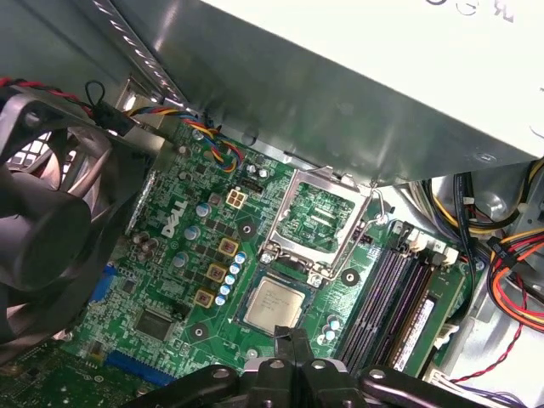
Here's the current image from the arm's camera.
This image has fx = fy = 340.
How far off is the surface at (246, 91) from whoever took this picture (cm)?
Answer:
14
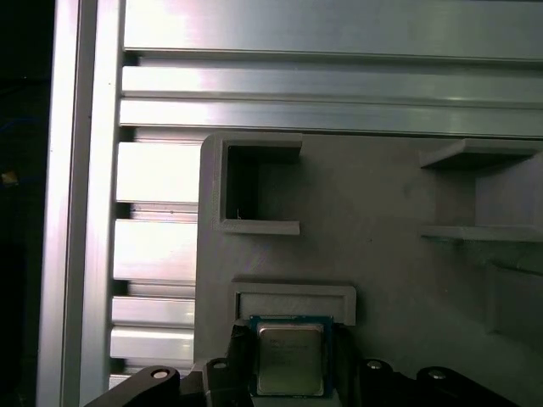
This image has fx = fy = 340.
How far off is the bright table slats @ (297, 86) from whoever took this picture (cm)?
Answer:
17
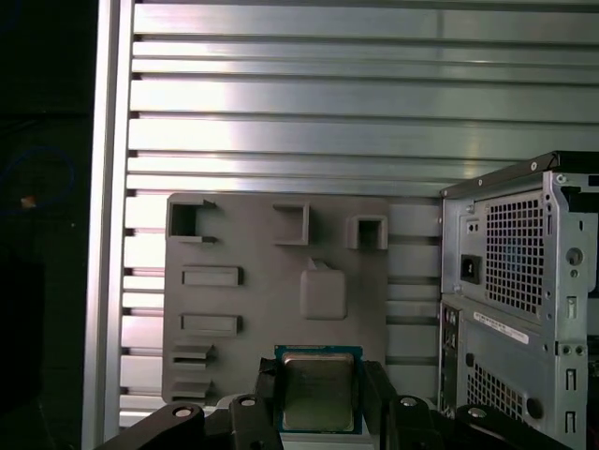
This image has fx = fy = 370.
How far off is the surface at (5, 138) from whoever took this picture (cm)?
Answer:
124
